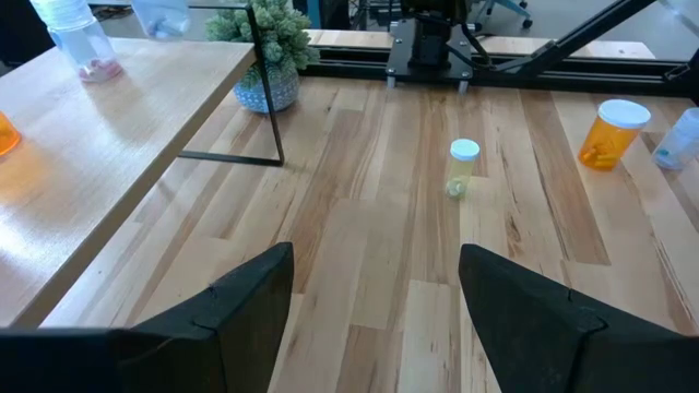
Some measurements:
To back away from the small pale bottle at [464, 151], should the gripper move toward the left or right side of the image? left
Does the orange bottle at [623, 119] sit sideways between the small pale bottle at [464, 151] and the image's right edge? yes
